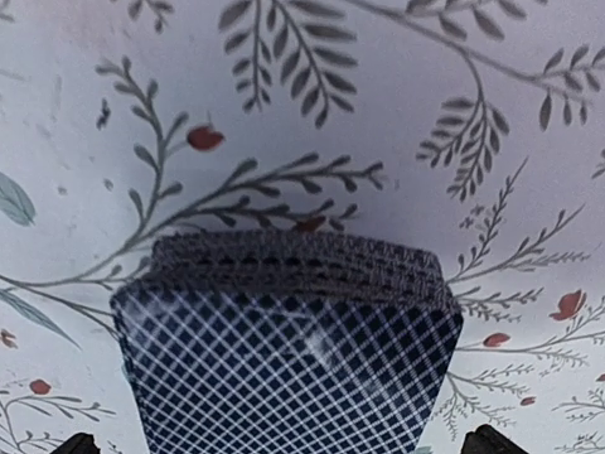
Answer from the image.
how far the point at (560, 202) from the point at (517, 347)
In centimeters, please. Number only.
5.1
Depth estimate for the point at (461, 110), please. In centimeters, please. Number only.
7.8
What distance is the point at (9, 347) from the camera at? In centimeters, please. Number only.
11.0
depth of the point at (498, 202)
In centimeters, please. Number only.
8.9
